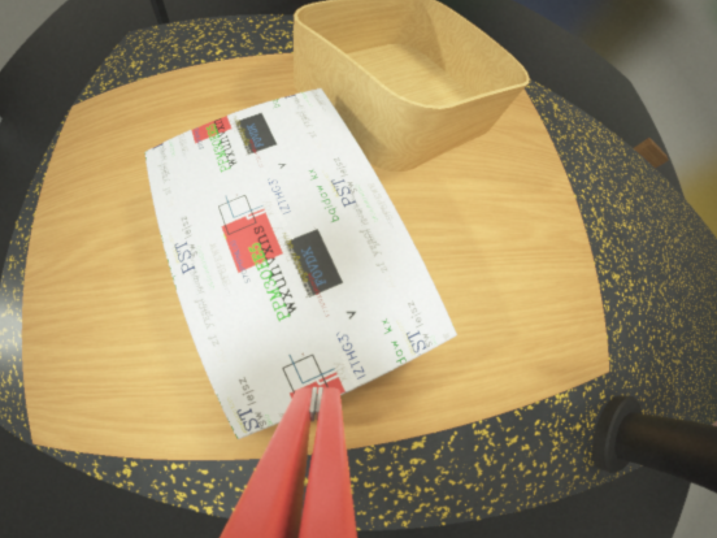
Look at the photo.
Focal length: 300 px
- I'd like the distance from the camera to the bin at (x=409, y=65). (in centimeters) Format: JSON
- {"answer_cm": 25.7}
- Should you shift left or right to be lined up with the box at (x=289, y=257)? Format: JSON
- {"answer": "left"}
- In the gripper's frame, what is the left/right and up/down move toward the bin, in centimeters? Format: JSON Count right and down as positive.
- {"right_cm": 8.4, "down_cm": -24.1}
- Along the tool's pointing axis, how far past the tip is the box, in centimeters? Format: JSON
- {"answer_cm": 7.5}
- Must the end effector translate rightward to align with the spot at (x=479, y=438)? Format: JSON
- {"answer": true}
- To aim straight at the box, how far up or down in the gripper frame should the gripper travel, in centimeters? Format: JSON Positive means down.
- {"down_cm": -3.7}
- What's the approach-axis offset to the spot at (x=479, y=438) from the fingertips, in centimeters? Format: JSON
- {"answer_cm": 7.9}
